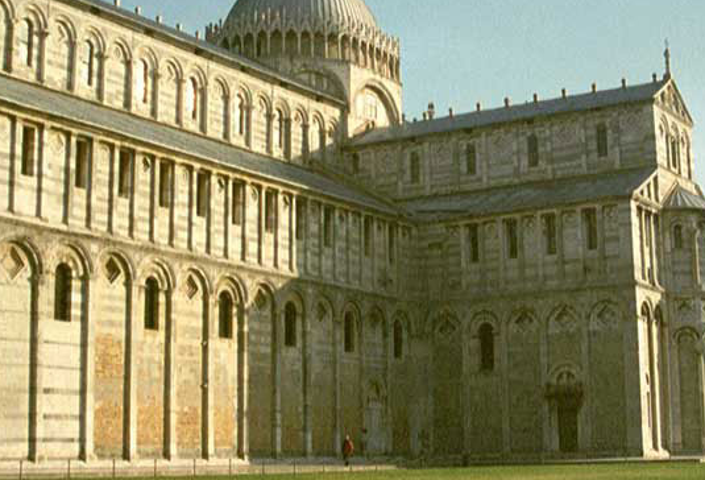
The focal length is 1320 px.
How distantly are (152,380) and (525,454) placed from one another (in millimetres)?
19381

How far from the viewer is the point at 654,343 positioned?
59.1m

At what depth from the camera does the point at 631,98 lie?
62607 millimetres

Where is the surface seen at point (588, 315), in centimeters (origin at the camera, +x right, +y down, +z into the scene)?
(1048, 337, 5866)

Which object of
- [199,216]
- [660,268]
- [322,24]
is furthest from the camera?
[322,24]

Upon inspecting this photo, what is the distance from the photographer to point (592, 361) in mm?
58443

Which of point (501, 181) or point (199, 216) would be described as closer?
point (199, 216)

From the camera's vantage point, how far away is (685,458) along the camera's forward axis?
55.3m

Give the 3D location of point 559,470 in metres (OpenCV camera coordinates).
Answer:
(6.35, 7.05, 40.68)

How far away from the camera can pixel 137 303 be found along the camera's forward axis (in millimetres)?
47114

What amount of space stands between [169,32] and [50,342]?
19.8m

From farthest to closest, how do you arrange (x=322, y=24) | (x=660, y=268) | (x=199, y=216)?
(x=322, y=24), (x=660, y=268), (x=199, y=216)

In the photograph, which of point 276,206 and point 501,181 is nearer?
point 276,206

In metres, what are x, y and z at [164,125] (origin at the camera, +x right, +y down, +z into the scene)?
(-7.99, -4.84, 56.33)

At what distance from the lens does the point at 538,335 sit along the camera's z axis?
60.0 m

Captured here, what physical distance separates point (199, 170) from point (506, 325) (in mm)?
17670

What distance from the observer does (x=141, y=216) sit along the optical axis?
47949 mm

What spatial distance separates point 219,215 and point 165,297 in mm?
4648

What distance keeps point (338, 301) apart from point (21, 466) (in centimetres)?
2017

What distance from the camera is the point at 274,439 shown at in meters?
53.6

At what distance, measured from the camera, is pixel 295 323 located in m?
55.8

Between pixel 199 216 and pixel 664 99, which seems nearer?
pixel 199 216

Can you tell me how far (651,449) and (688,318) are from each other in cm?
675
